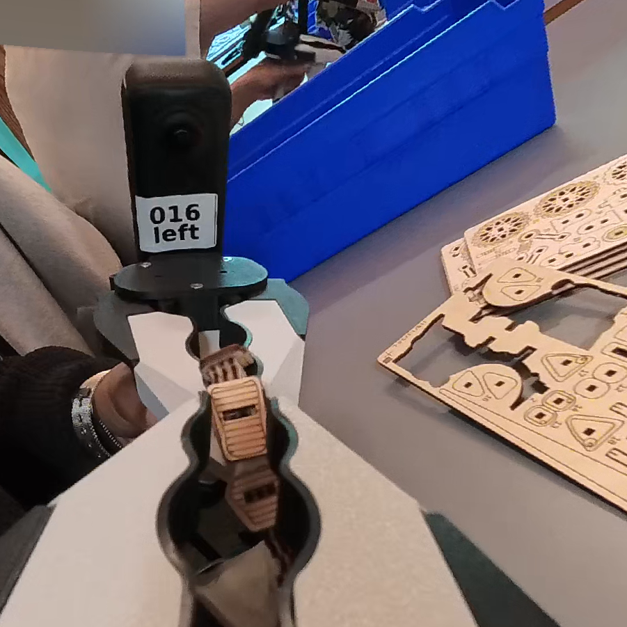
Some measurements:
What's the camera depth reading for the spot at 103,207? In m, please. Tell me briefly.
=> Approximately 1.062 m.
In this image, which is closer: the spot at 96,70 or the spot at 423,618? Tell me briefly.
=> The spot at 423,618 sits closer.
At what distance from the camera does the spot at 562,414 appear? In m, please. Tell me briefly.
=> It's about 0.240 m away.
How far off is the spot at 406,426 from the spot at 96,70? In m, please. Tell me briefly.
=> The distance is about 0.877 m.
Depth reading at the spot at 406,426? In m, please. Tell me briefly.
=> 0.289 m, roughly.
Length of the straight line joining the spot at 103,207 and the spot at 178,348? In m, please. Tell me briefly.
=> Estimated: 0.939 m.
